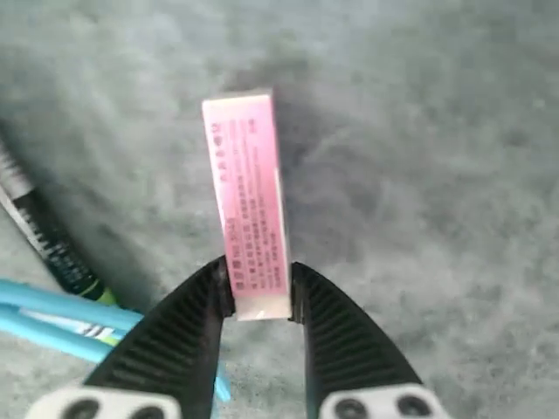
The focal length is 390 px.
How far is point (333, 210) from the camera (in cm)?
12.8
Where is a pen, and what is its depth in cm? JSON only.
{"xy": [49, 240], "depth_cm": 13.6}
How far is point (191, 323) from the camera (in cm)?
9.9
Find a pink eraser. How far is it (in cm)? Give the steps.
Pixel: (248, 192)
Edges: (218, 210), (282, 202)
Size in pixels = √((282 - 218)² + (210 - 202)²) = 64 px
Real size ≈ 1.8 cm
Distance = focal length · real size / size in pixels = 390 · 1.8 / 64 = 11.0 cm
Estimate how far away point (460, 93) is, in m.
0.110
